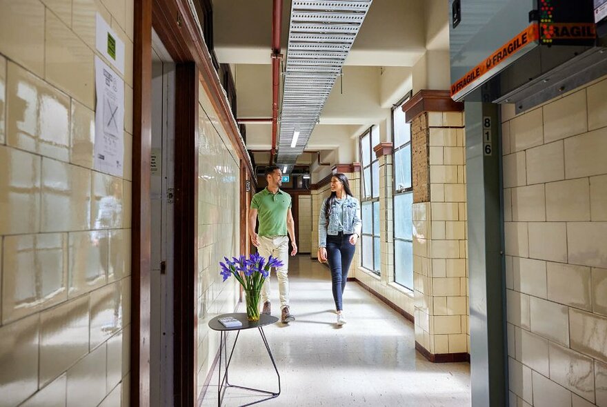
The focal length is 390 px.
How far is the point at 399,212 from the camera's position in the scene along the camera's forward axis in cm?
564

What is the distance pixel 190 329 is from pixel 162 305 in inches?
8.4

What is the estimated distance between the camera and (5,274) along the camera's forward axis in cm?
65

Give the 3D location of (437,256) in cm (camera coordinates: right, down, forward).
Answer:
(120, 48, 346)

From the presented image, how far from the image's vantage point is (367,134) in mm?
7664

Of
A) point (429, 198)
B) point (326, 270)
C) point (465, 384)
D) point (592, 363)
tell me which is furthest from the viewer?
point (326, 270)

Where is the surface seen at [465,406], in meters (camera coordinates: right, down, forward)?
(1.08, 1.35, 2.57)

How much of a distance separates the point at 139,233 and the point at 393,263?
5093 mm

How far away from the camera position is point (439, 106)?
3.53 m

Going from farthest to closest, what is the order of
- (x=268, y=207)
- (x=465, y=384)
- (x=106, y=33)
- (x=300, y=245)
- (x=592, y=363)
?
(x=300, y=245) > (x=268, y=207) > (x=465, y=384) > (x=592, y=363) > (x=106, y=33)

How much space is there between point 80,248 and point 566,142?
5.15 feet

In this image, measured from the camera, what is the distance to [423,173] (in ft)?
11.8

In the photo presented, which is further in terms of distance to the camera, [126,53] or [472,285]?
[472,285]

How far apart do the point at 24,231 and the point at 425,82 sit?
3.58m

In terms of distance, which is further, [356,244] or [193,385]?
[356,244]

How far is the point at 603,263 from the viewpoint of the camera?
1.22 meters

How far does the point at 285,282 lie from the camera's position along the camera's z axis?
15.2ft

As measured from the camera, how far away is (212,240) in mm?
3156

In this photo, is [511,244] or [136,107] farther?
[511,244]

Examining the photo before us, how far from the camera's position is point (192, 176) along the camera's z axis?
89.3 inches

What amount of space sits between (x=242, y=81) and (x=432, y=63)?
3.31 meters

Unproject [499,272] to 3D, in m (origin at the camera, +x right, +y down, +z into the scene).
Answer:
(0.87, 0.31, 1.71)

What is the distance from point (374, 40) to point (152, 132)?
2.40 meters
